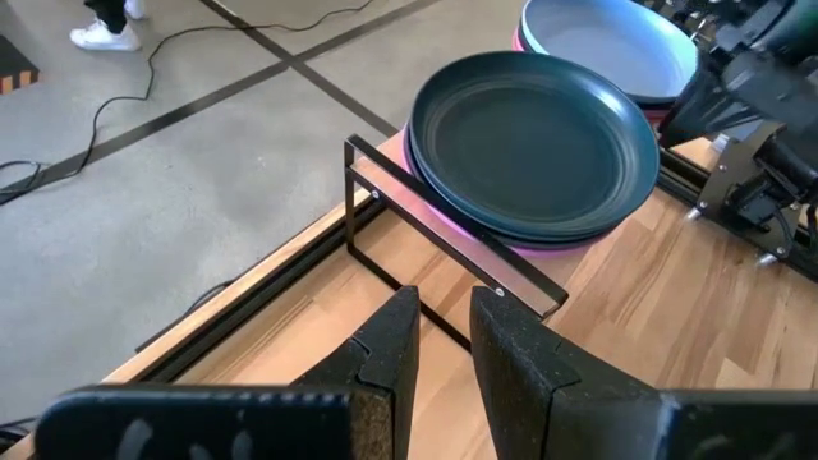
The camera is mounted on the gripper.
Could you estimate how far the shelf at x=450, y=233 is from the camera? 32.8 centimetres
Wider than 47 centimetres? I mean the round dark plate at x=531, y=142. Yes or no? no
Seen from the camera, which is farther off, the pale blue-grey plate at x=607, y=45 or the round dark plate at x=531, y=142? the pale blue-grey plate
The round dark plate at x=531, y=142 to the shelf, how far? 10.6 centimetres
